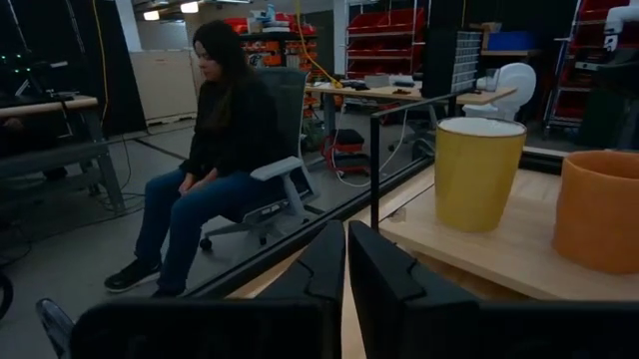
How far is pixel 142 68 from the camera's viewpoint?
416.2 cm

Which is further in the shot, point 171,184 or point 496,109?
point 496,109

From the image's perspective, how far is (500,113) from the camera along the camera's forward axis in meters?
2.469

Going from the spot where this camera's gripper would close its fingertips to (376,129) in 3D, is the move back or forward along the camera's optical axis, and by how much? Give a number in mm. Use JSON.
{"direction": "forward", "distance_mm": 240}

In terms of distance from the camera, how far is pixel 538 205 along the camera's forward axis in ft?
1.363

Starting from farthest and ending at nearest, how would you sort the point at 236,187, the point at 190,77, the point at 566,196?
the point at 190,77
the point at 236,187
the point at 566,196

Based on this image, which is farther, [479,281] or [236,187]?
[236,187]

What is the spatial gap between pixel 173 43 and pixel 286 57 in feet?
8.320

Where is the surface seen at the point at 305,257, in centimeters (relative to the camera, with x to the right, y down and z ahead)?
(-0.4, 1.8, 7.7)

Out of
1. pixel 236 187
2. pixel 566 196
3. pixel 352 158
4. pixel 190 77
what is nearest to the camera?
pixel 566 196

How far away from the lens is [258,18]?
3197 mm

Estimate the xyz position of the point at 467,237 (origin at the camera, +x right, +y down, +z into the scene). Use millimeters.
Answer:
(160, 61, 352)

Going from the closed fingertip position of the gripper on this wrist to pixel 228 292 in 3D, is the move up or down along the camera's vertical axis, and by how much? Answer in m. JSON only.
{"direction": "down", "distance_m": 0.103}

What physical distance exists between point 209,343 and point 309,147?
370.2 centimetres

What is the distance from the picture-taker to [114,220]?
7.003ft

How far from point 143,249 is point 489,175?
155.2 centimetres

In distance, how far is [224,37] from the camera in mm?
1216

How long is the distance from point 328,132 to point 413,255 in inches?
122.00

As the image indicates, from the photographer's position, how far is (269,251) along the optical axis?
0.404 metres

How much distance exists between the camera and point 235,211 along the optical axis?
123.3 cm

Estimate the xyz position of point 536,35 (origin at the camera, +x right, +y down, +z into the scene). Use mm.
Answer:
(2413, -1654, 3590)

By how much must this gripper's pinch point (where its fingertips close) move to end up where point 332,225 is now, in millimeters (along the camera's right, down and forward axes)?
(-7, -6, -10)

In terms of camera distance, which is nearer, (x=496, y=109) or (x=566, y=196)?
(x=566, y=196)

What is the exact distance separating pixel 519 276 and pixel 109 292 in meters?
1.730

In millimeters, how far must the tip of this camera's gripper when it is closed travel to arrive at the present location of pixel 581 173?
284

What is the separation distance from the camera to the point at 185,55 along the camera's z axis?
15.033 ft

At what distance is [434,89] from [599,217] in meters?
2.030
